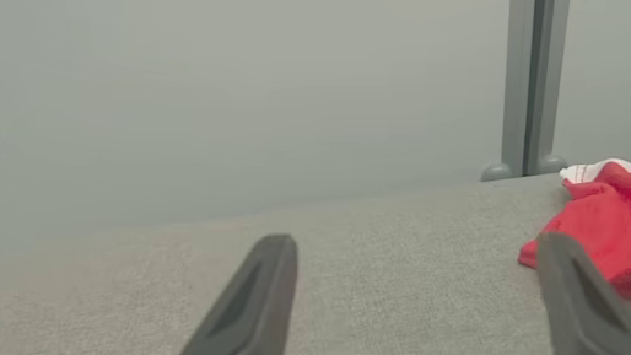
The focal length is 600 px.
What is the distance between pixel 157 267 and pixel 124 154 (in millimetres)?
327

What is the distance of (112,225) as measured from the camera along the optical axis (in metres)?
0.702

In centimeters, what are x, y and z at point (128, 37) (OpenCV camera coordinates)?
(-17.0, -12.9, 59.9)

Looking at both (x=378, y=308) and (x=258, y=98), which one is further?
(x=258, y=98)

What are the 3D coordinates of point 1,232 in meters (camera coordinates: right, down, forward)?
(-0.324, 0.058, 0.702)

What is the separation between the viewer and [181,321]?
1.008ft

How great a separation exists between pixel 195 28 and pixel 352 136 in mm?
190

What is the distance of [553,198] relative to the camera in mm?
371

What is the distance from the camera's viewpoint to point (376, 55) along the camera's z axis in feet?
2.035

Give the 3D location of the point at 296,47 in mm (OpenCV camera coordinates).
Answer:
(-17, -128, 613)

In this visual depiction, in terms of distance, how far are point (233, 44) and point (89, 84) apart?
0.140 m

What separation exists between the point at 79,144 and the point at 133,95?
7.8 cm

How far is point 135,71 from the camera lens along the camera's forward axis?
2.027ft

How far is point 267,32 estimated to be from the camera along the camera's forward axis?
605 millimetres

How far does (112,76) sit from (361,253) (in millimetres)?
378

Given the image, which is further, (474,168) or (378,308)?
(474,168)

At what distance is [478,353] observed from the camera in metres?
0.251

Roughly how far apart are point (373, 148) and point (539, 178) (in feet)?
0.937

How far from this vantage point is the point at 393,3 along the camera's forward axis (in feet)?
1.954

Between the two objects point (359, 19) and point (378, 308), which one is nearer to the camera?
point (378, 308)

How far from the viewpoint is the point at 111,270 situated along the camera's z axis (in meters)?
0.363
